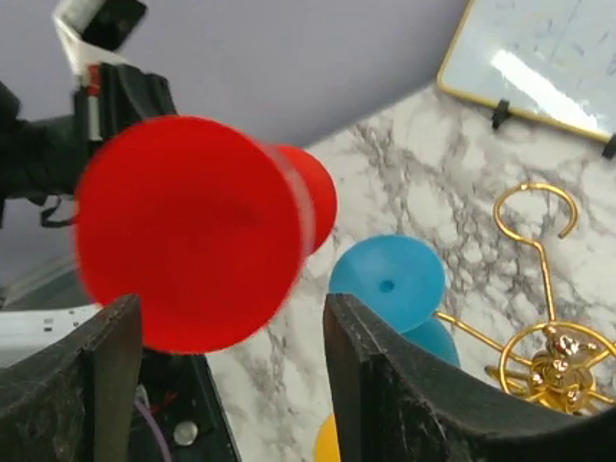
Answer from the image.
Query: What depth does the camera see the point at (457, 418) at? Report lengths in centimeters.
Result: 6.9
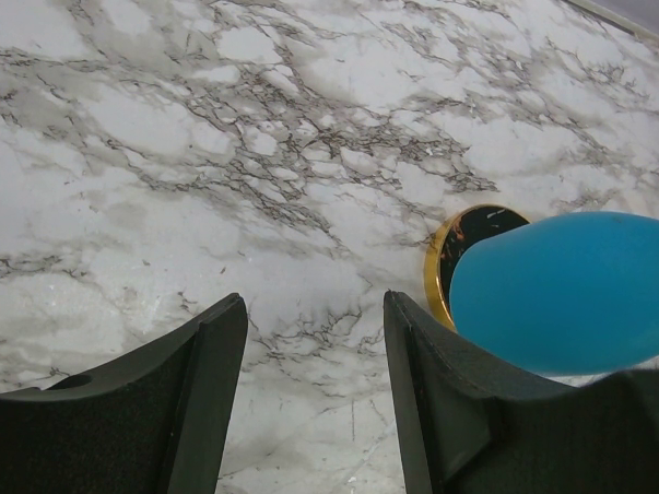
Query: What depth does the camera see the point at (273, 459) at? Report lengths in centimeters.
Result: 31.1
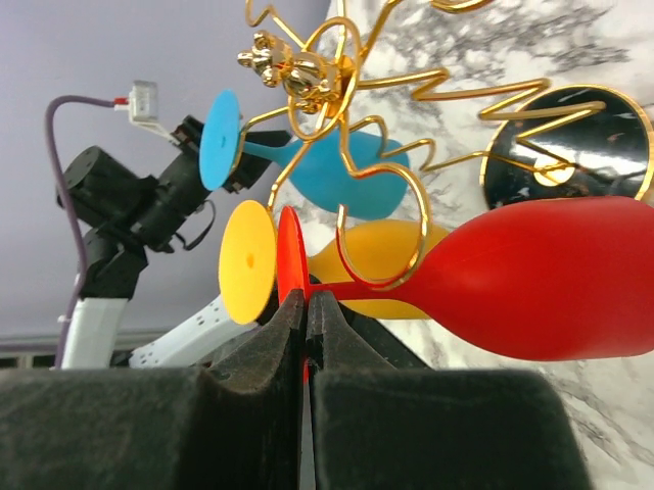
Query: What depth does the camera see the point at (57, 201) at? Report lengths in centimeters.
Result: 40.4
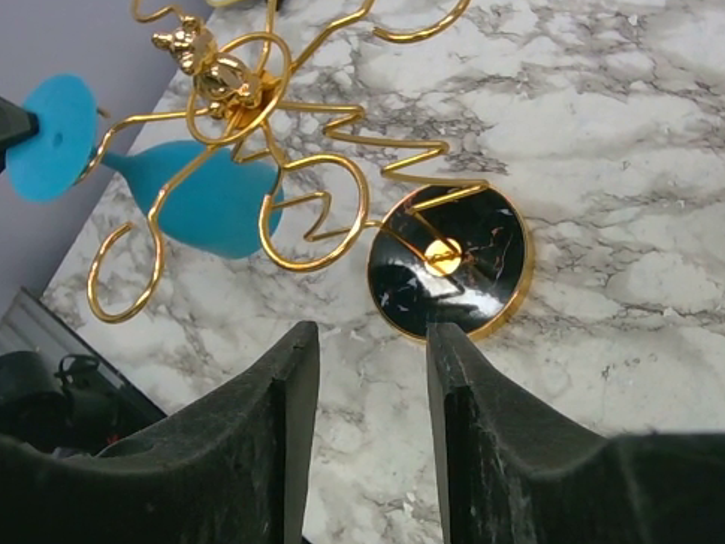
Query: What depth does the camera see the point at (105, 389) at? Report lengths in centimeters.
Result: 69.2
